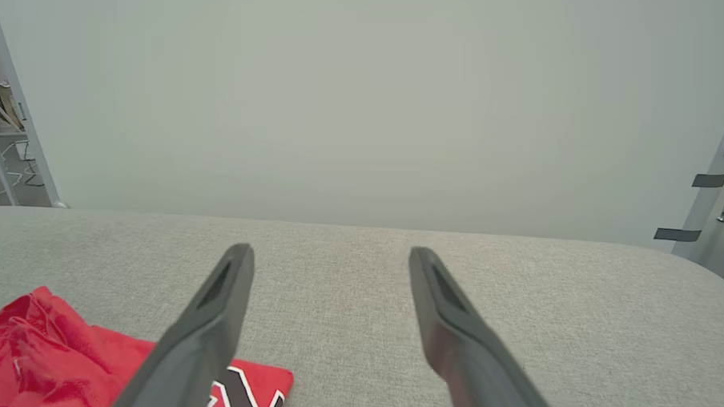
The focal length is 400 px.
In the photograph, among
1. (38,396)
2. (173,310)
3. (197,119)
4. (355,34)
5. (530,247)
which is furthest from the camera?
(197,119)

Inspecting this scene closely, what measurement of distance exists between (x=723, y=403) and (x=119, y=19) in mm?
848

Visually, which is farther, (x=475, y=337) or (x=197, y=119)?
(x=197, y=119)

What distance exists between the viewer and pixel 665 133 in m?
0.606

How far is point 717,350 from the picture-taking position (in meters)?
0.319

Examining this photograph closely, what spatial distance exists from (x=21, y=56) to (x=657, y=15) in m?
1.020

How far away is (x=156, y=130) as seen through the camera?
69.4 centimetres

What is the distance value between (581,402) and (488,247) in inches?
8.22

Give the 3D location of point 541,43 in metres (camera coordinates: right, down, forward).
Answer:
(0.243, -0.217, 0.574)

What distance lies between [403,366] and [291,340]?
84 millimetres

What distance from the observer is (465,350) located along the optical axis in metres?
0.077

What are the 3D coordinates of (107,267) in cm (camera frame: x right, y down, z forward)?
(-25.1, 6.4, 35.9)

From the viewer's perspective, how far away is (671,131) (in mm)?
604

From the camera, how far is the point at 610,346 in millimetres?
312

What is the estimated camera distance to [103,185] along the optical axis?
765 millimetres

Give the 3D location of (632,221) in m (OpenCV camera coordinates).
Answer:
(0.427, 0.030, 0.671)

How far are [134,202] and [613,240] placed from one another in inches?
34.80

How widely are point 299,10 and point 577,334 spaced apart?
53.4cm

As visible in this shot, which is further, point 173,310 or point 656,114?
point 656,114

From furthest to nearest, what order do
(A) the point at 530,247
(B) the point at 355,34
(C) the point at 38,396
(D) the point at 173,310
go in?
(B) the point at 355,34 → (A) the point at 530,247 → (D) the point at 173,310 → (C) the point at 38,396

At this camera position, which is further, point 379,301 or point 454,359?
point 379,301

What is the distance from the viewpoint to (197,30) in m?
0.609

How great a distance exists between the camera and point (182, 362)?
2.60 inches
